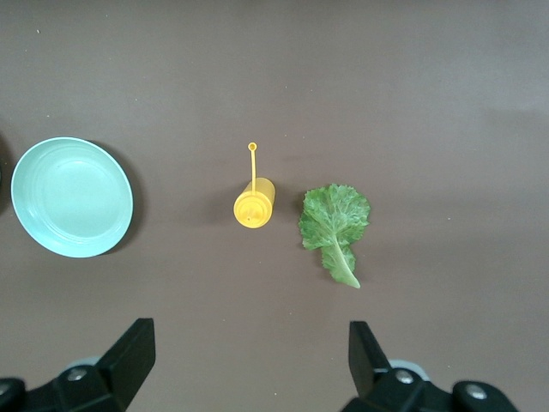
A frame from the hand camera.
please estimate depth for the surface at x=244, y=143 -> approximately 53.3 cm
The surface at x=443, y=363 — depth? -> approximately 60.2 cm
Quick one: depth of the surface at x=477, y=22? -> approximately 48.8 cm
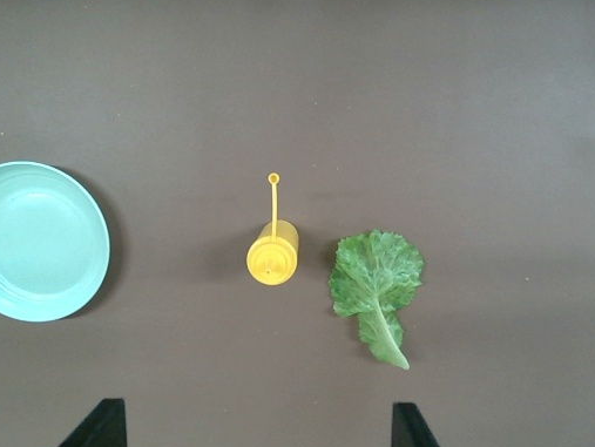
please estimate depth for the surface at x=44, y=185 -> approximately 55.5 cm
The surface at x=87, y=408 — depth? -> approximately 59.7 cm
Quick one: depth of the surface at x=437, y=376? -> approximately 58.4 cm
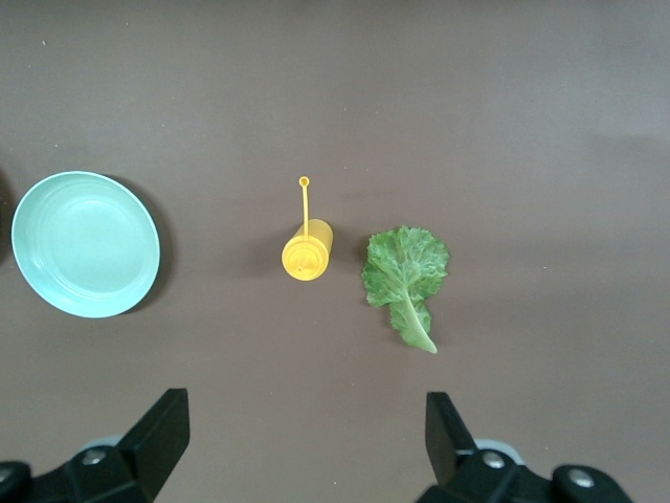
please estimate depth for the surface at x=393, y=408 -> approximately 59.7 cm
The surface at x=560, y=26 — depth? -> approximately 49.0 cm
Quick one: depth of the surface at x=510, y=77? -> approximately 50.3 cm
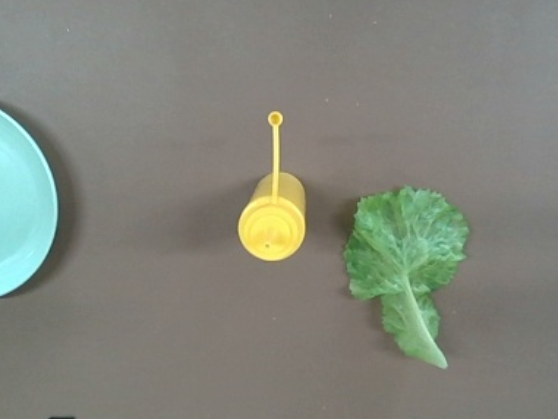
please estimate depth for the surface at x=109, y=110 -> approximately 53.3 cm
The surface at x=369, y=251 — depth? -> approximately 53.8 cm
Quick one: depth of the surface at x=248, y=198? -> approximately 54.2 cm
